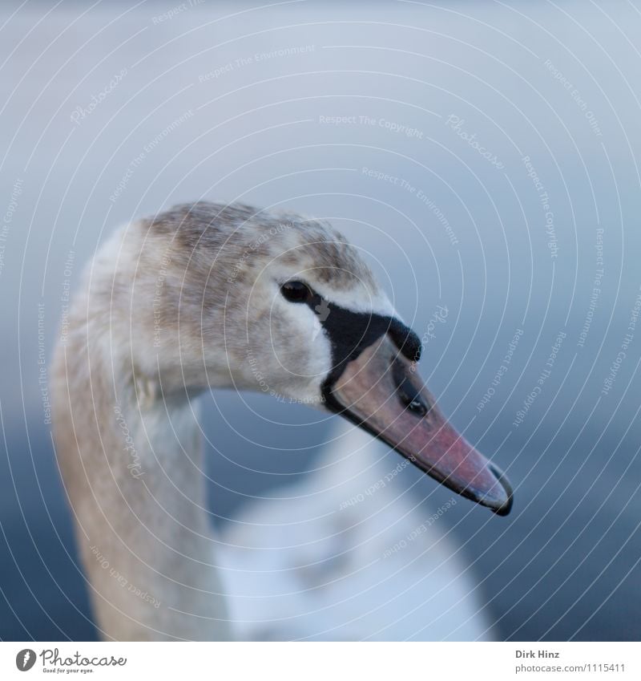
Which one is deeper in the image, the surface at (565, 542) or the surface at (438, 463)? surface at (565, 542)
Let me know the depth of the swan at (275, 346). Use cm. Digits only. 47.8
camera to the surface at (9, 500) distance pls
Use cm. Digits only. 55.9
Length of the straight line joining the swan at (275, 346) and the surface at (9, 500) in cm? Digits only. 16.5
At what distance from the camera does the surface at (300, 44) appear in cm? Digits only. 53.5
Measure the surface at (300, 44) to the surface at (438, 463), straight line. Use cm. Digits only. 19.7
